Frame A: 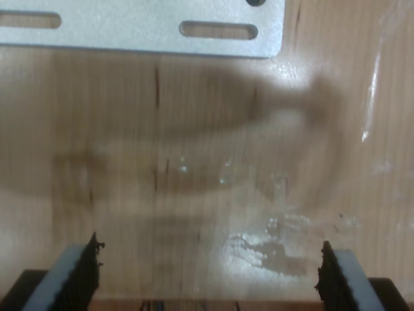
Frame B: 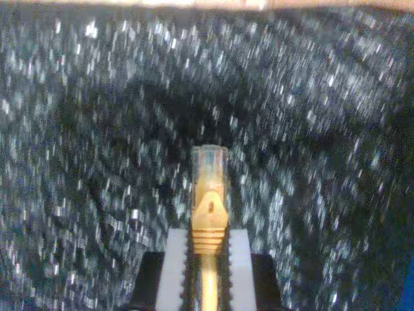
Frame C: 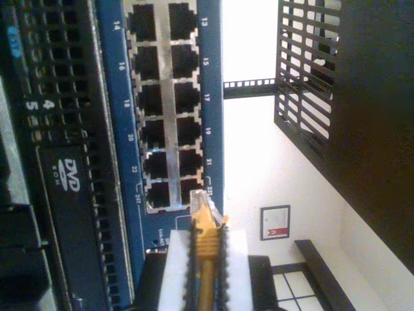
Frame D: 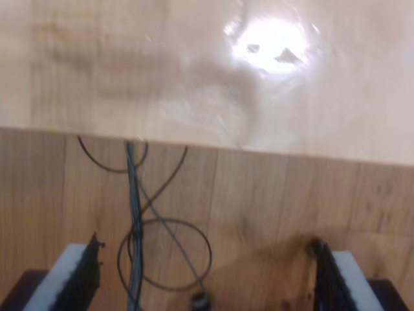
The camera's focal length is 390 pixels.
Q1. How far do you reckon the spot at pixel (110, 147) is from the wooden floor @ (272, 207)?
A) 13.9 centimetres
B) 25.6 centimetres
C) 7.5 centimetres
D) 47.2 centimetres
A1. D)

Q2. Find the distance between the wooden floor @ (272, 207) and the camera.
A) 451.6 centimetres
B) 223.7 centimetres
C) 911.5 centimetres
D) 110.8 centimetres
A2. D)

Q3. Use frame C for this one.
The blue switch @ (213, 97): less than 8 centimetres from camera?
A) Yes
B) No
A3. B)

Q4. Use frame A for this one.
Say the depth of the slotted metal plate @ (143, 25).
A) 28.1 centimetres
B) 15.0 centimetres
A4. B)

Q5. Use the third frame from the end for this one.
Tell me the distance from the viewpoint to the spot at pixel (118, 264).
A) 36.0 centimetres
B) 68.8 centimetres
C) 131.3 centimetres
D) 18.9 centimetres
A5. D)

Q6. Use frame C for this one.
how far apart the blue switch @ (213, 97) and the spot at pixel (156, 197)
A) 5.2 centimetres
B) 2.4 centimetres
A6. A)

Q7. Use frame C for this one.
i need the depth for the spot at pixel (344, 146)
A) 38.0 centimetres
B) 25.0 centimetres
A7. A)

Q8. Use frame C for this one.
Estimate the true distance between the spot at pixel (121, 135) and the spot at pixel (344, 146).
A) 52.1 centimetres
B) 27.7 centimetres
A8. B)

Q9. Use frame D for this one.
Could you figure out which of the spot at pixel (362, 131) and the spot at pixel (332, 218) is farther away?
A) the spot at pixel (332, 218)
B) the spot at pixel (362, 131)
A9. A)

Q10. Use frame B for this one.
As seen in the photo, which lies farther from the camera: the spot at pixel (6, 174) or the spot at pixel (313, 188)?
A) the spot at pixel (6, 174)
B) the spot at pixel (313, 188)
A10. B)

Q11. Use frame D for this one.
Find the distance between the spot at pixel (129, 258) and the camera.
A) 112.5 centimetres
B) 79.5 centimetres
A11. A)

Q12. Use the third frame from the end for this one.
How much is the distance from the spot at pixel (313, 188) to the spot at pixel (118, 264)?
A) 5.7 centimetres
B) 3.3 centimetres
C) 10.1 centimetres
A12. C)

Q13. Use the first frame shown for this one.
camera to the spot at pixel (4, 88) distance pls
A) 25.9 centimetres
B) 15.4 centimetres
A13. B)

